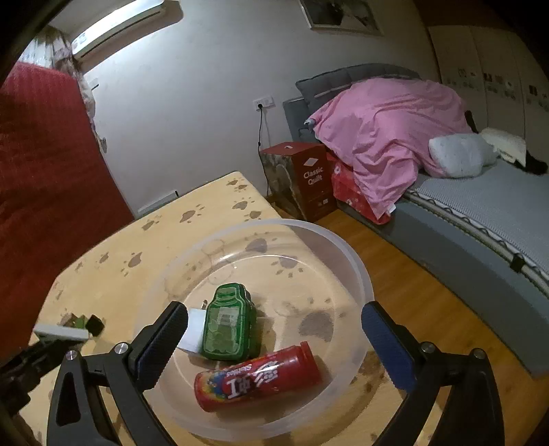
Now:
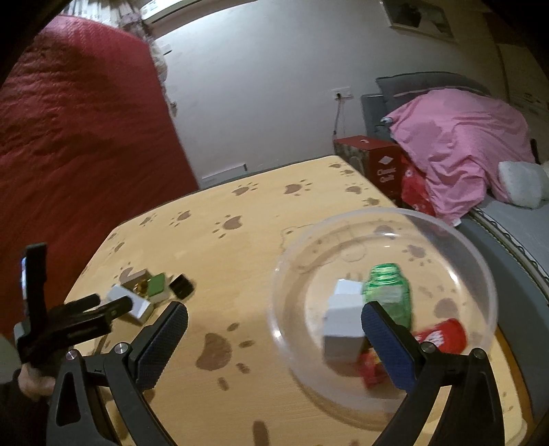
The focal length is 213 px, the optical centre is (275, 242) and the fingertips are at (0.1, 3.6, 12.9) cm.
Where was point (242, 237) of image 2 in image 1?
[140, 273]
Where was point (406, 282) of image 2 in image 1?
[245, 302]
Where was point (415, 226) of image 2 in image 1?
[293, 233]
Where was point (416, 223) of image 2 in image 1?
[293, 230]
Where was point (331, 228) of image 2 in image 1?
[205, 251]
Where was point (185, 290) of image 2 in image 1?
[96, 328]
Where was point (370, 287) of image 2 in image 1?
[209, 313]
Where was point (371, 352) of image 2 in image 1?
[202, 376]
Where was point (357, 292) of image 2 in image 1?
[202, 318]
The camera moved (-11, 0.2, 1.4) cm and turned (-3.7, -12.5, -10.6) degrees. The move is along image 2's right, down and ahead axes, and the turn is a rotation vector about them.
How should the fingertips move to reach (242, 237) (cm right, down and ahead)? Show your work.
Match in image 1: (140, 273)
Lens distortion: too large to triangulate
Depth: about 33.5 cm
Right of the camera = (x - centre x) * depth / focal length = (242 - 275) * 33.5 / 213 = -5.2 cm
Down from the camera = (y - centre y) * depth / focal length = (237 - 242) * 33.5 / 213 = -0.8 cm
From the fingertips = (right, down, depth) - fingertips = (-5.2, -0.8, 33.5) - (0.1, 3.6, 12.9) = (-5.3, -4.4, 20.6) cm
Between the fingers? no
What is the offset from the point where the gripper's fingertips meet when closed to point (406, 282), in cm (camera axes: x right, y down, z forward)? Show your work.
Match in image 1: (245, 302)
Lens distortion: too large to triangulate
Depth: about 15.4 cm
Right of the camera: about 11.1 cm
Down from the camera: about 3.4 cm
From the fingertips = (right, down, depth) - fingertips = (11.1, 3.4, 15.4) - (0.1, 3.6, 12.9) = (11.0, -0.2, 2.5) cm
Between the fingers? no
